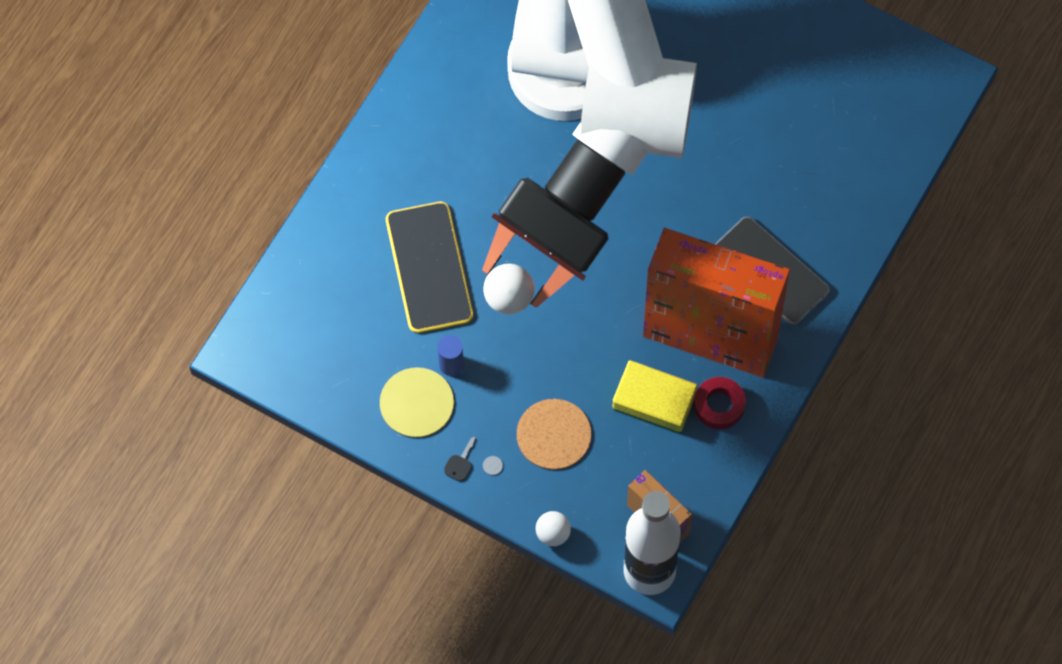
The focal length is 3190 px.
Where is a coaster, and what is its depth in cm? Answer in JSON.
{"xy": [416, 402], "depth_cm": 375.4}
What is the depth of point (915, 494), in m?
4.351
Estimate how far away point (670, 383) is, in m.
3.734
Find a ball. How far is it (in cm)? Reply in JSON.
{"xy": [509, 289], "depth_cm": 355.1}
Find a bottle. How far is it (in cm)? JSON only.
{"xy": [652, 546], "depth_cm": 352.6}
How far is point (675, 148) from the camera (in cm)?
353.3
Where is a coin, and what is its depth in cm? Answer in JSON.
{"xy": [492, 466], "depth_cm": 372.6}
